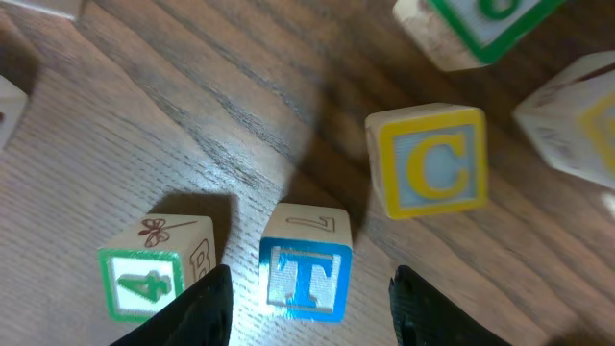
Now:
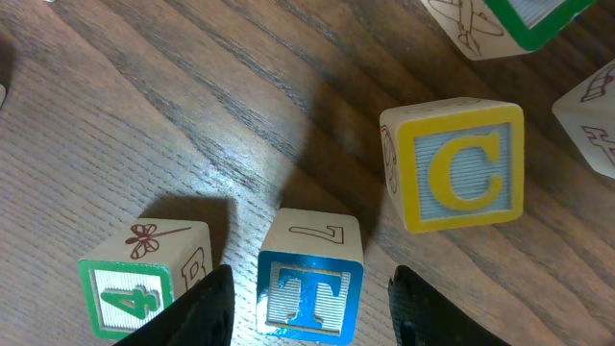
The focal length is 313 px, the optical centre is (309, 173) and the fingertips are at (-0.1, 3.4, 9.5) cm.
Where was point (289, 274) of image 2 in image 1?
[287, 258]
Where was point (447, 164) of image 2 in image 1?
[421, 160]
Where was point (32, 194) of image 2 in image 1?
[49, 193]
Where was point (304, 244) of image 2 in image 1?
[299, 232]
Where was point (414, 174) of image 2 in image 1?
[394, 168]
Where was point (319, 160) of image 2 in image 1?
[313, 159]
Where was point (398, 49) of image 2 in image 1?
[381, 62]
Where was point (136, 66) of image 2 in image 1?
[149, 76]
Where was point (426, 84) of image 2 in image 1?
[405, 92]
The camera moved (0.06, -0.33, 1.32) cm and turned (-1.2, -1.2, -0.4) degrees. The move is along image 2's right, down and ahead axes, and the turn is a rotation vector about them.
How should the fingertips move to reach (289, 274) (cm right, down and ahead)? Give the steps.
Same point in image 1: (287, 258)
Lens distortion: small
Corrected for the turn = (287, 258) rotated by (1.2, 1.2, 0.4) degrees = (293, 251)
Shift in y = 251 − 274 = -23 px
Pixels from centre = 251 − 173 = 78 px
Depth = (focal length × move down − pixels from centre × move ahead) ÷ shift = (313 × (-0.33) − 78 × 1.32) ÷ (-23) = (-103.29 − 102.96) ÷ (-23) = -206.25 ÷ (-23) = 9.0 cm
Right of the camera = (x − centre x) × depth ÷ focal length = (289 − 309) × 9.0 ÷ 313 = -0.6 cm
Down from the camera = (y − centre y) × depth ÷ focal length = (274 − 173) × 9.0 ÷ 313 = 2.9 cm
Offset = (right, down, depth) − fingertips = (-0.6, 2.9, 9.0) − (-0.1, 3.4, 9.5) = (-0.5, -0.5, -0.5) cm
Between the fingers? yes
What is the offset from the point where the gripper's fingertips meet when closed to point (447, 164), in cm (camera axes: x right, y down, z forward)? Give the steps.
Same point in image 1: (421, 160)
Lens distortion: small
Corrected for the turn = (421, 160) rotated by (1.2, 1.2, 0.4) degrees = (429, 154)
Shift in x = 429 − 447 = -18 px
Pixels from centre = 429 − 309 = 120 px
Depth = (focal length × move right − pixels from centre × move ahead) ÷ shift = (313 × 0.06 − 120 × 1.32) ÷ (-18) = (18.78 − 158.4) ÷ (-18) = -139.62 ÷ (-18) = 7.8 cm
Right of the camera = (x − centre x) × depth ÷ focal length = (447 − 309) × 7.8 ÷ 313 = 3.4 cm
Down from the camera = (y − centre y) × depth ÷ focal length = (164 − 173) × 7.8 ÷ 313 = -0.2 cm
Offset = (right, down, depth) − fingertips = (3.4, -0.2, 7.8) − (-0.1, 3.4, 9.5) = (3.5, -3.6, -1.7) cm
Between the fingers? no
